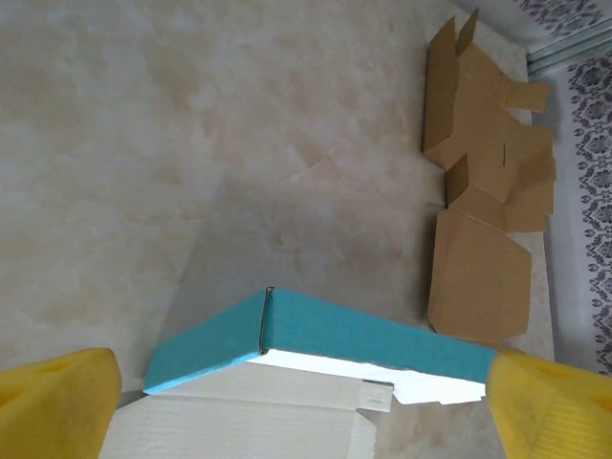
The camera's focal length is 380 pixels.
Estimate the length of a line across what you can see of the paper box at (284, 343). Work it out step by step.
Actual size ≈ 20.8 cm
Edge pixels: (171, 339), (493, 351)
Size in pixels = √((493 - 171)² + (351 - 339)²) = 322 px
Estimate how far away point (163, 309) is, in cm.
25.0
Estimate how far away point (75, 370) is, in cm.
7.8
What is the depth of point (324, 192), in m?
0.34
